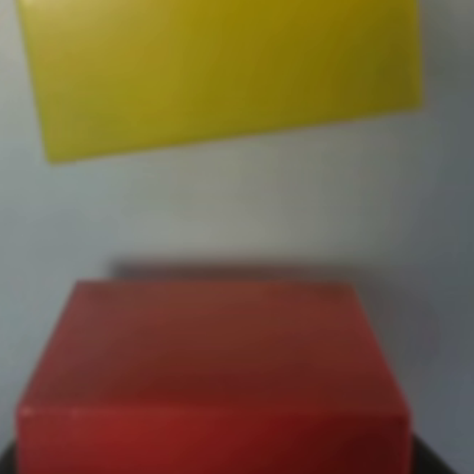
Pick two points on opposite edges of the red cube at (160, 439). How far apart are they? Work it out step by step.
Real size: about 4.6 cm
Edge pixels: (18, 439), (409, 439)
Apparent size = 409 - 18 = 391 px
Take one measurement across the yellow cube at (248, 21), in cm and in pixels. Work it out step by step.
Real size: about 4.3 cm
Edge pixels: (23, 35), (419, 12)
Apparent size = sqrt((419 - 23)^2 + (35 - 12)^2) = 397 px
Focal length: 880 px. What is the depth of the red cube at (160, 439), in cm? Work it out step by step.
Depth = focal length * real size / apparent size = 880 * 4.6 / 391 = 10.4 cm
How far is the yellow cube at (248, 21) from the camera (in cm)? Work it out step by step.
Depth = focal length * real size / apparent size = 880 * 4.3 / 397 = 9.5 cm
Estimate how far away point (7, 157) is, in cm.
13.2
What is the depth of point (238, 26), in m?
0.097
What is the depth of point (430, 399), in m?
0.143
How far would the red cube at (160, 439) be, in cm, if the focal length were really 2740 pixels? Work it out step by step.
Depth = focal length * real size / apparent size = 2740 * 4.6 / 391 = 32.2 cm
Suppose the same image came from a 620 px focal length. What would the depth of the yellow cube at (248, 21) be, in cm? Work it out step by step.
Depth = focal length * real size / apparent size = 620 * 4.3 / 397 = 6.7 cm
